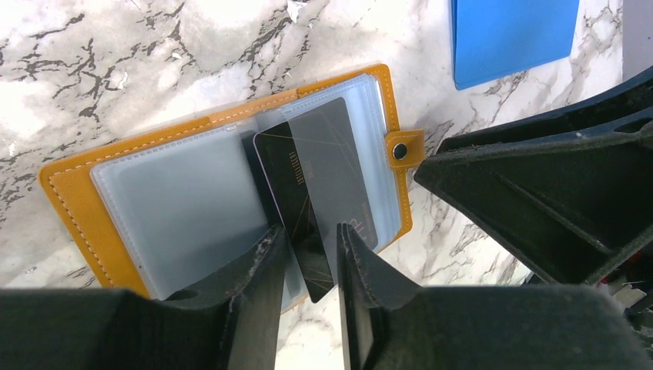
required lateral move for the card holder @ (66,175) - Left.
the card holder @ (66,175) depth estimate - 11.2 cm.
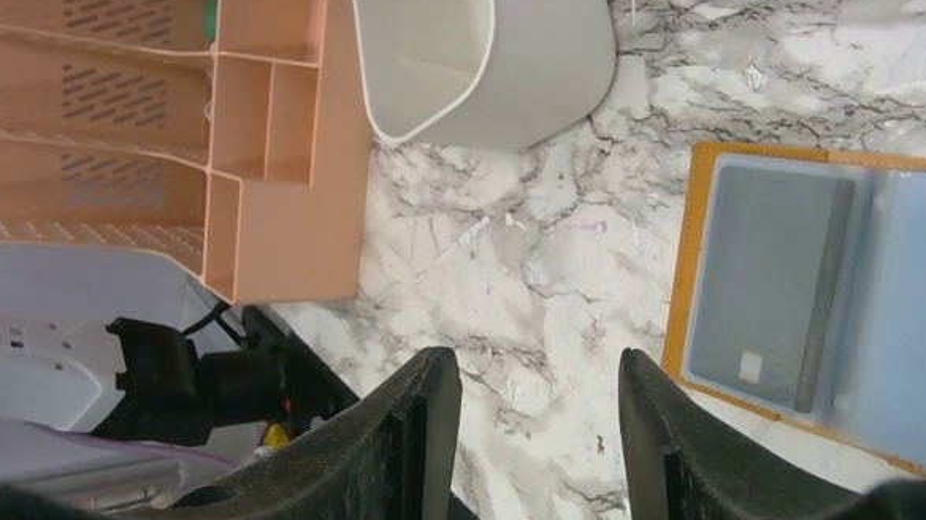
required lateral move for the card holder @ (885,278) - Right.
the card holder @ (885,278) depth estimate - 23.1 cm.
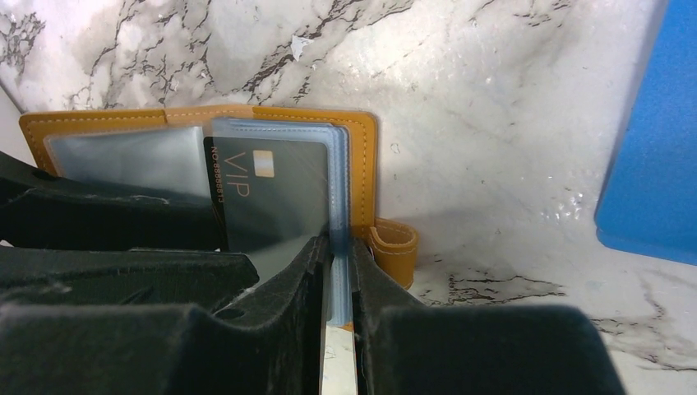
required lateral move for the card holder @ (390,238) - Right.
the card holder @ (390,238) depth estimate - 14.3 cm.
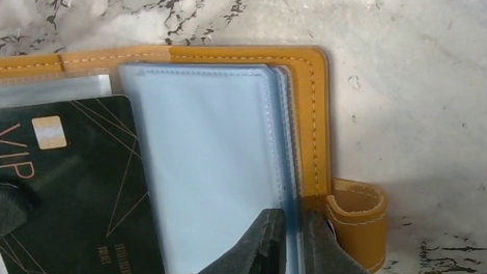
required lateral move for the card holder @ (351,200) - Right.
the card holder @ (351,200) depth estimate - 14.3 cm.
